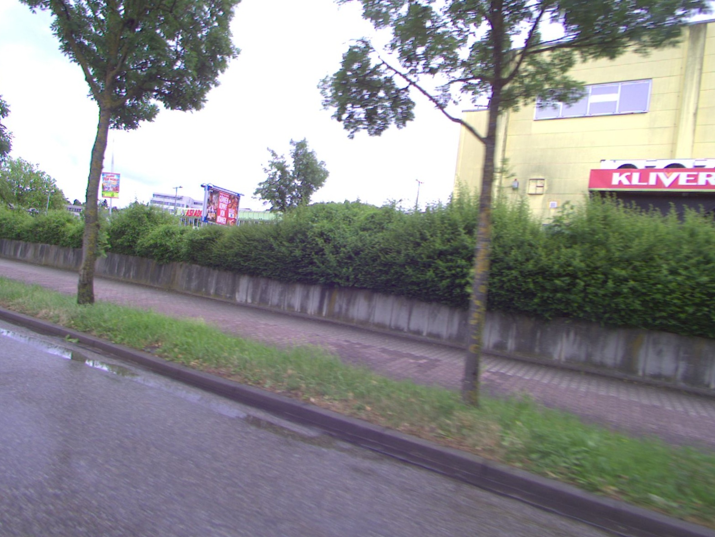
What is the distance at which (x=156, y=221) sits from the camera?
17.0 metres

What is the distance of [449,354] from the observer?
946cm

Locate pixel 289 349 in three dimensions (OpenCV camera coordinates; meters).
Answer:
(-1.04, 1.20, 6.86)

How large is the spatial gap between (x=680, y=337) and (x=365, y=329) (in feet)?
21.4

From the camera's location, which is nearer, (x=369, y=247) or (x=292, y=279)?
(x=369, y=247)

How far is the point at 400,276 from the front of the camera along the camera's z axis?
11.3 metres

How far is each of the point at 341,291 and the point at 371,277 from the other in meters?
1.14

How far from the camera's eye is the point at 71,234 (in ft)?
60.9

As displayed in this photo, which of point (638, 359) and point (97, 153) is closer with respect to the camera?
point (97, 153)

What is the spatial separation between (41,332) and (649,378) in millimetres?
11281

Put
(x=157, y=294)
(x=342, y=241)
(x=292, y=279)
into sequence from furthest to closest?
(x=157, y=294), (x=292, y=279), (x=342, y=241)

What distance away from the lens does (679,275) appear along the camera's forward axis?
8.71 meters

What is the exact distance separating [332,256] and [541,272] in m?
5.12

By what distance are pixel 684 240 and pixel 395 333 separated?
20.3ft

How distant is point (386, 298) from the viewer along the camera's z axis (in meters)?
11.8

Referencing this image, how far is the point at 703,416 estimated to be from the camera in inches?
267

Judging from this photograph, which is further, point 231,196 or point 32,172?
point 32,172

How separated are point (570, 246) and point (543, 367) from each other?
2509 mm

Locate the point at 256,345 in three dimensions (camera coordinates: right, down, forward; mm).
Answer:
(-1538, 1125, 6740)

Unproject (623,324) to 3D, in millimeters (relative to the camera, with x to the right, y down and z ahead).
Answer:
(5255, 1083, 9281)

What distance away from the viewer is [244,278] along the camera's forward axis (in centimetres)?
1420

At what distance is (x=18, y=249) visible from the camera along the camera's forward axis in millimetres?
21099

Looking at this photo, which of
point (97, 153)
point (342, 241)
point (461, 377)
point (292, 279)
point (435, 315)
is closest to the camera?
point (461, 377)
